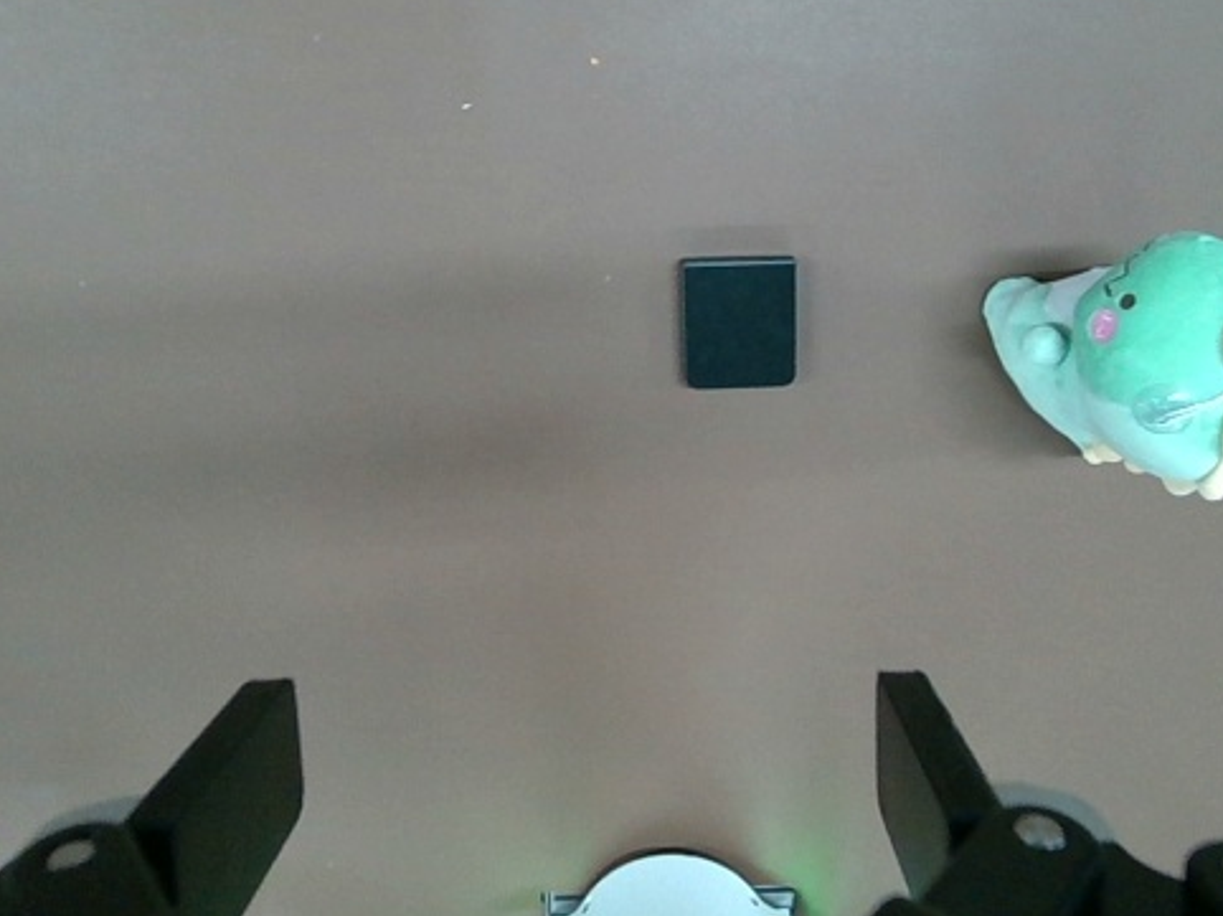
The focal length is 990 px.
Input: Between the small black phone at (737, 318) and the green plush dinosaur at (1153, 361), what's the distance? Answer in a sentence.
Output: They're about 243 mm apart.
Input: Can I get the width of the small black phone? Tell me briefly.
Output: Close to 75 mm.
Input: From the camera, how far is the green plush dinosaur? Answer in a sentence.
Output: It's about 468 mm away.
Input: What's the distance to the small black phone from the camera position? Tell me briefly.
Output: 622 mm or so.
